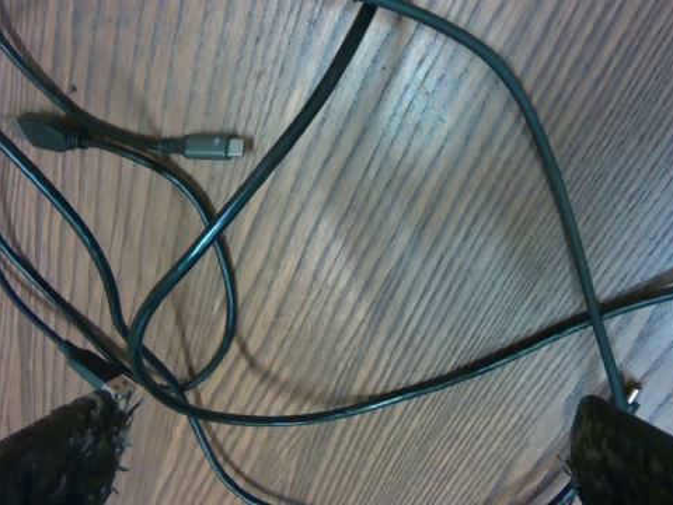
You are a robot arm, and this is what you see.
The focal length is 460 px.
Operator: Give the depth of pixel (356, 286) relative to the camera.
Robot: 209 mm
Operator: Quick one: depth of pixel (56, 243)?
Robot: 256 mm
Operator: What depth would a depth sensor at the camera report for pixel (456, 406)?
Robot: 212 mm
